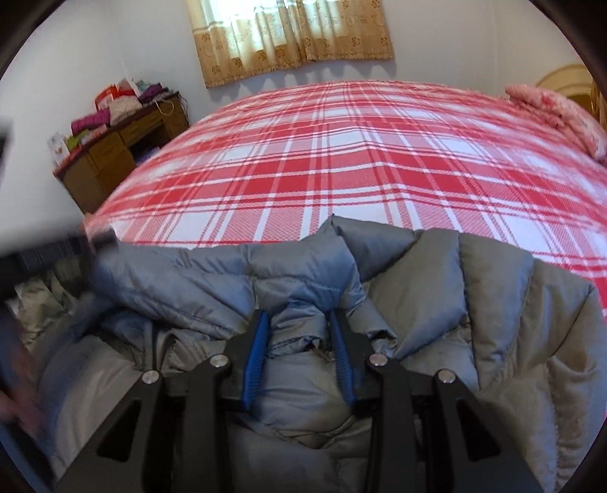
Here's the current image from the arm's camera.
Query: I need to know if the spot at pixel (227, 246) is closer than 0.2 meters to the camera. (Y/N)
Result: Y
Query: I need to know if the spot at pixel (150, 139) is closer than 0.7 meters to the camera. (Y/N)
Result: N
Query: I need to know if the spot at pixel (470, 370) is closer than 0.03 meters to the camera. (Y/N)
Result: N
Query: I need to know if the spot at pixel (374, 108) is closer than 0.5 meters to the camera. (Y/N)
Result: Y
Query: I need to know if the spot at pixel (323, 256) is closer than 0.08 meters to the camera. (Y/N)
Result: N
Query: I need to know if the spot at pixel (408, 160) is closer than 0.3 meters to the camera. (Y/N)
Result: Y
